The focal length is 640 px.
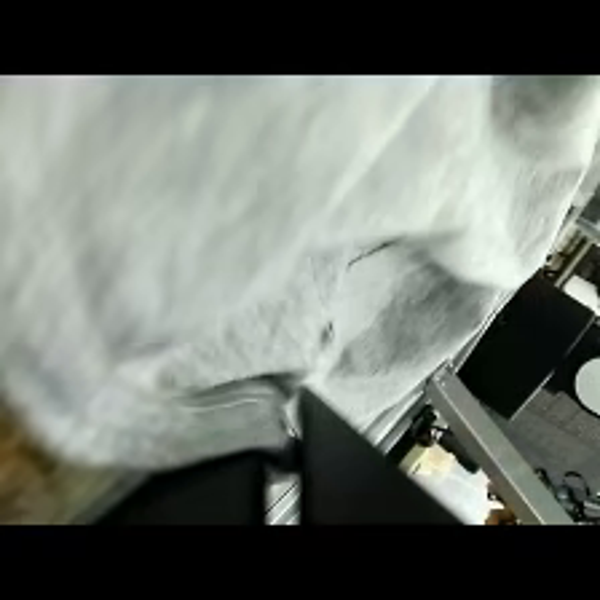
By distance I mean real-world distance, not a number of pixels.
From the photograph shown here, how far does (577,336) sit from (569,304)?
36 mm

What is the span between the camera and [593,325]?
23.85 inches

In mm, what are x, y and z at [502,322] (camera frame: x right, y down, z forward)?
(215, 12, 622)

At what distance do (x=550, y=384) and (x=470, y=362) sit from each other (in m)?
0.08

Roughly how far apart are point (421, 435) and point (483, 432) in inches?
9.29

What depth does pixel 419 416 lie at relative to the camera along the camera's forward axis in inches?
26.40

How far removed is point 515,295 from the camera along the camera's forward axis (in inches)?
24.48

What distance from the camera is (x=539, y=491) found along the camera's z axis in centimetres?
45.8

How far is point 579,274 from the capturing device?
2.98 metres

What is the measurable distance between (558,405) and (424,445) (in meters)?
1.10

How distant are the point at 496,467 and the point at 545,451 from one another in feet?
4.85

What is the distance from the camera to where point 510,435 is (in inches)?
71.85

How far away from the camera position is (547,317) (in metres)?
0.61

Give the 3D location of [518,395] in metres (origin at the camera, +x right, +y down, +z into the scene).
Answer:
(0.235, 0.084, 0.633)

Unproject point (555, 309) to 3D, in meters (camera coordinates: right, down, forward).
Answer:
(0.261, -0.001, 0.608)

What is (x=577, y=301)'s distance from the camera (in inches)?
24.29

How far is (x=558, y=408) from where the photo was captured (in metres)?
1.67

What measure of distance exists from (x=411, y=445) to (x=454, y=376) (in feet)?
0.92
